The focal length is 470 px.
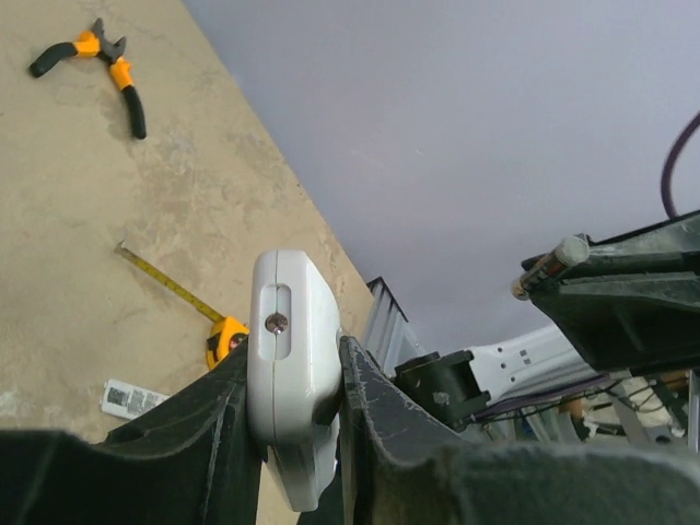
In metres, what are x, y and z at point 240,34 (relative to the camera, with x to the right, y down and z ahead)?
(-0.169, -0.349, 0.712)

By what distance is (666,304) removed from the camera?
7.63 inches

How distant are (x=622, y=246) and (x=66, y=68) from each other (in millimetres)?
454

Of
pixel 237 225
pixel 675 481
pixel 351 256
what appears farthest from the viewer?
pixel 351 256

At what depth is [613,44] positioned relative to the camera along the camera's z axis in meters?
0.624

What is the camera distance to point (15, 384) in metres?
0.264

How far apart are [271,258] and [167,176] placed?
395mm

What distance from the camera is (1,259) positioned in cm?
28.7

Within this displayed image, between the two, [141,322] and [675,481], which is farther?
[141,322]

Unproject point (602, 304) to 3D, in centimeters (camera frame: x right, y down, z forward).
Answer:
(10.7, 1.8, 20.4)

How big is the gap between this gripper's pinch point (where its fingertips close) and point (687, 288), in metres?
0.158

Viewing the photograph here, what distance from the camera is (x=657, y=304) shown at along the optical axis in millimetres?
195

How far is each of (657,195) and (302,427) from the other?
75.3 centimetres

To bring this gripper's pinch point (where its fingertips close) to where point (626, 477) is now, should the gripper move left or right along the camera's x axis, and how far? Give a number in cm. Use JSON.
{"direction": "right", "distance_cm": 3.3}

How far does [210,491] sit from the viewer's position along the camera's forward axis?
0.222 feet

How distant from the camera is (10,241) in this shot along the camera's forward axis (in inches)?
11.70

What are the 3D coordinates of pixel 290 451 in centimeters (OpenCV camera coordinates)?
(-1.4, 4.2, 10.4)

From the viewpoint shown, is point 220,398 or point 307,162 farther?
point 307,162

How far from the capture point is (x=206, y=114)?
22.72 inches

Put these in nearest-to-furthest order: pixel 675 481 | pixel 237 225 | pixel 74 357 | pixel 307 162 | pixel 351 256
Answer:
pixel 675 481 < pixel 74 357 < pixel 237 225 < pixel 307 162 < pixel 351 256

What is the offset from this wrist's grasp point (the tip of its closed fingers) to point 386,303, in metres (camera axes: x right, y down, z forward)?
(0.077, 0.046, 0.675)

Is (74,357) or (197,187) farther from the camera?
(197,187)

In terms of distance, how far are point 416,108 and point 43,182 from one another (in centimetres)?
52.0

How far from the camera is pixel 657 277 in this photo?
19.5cm

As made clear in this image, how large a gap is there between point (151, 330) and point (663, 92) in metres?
0.694

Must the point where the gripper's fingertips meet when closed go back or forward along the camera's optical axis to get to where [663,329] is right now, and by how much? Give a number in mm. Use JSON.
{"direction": "forward", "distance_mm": 73}

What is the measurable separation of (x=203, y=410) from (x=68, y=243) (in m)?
0.311
